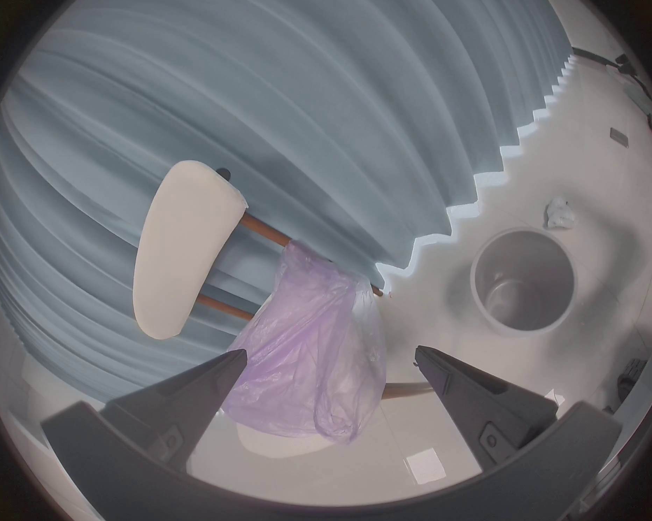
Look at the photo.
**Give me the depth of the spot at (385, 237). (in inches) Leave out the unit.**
22.6

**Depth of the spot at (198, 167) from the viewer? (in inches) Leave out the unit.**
9.0

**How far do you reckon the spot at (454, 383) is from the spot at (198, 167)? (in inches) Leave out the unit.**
14.3

